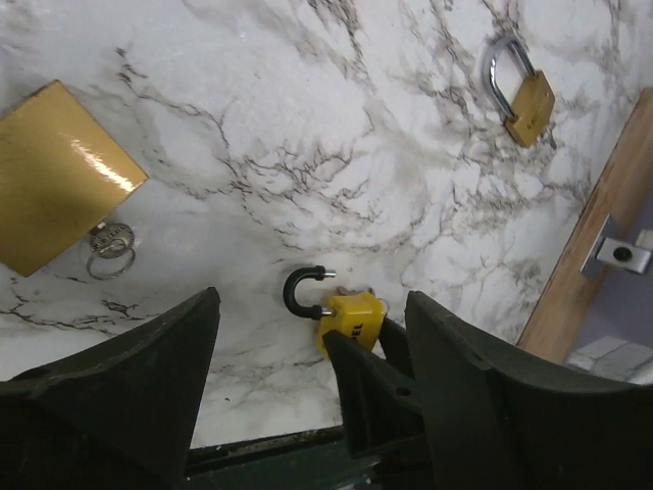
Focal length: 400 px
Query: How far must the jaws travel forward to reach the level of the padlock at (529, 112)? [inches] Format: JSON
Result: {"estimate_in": 9.8}
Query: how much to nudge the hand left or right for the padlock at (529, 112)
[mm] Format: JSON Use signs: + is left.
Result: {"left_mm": -190}
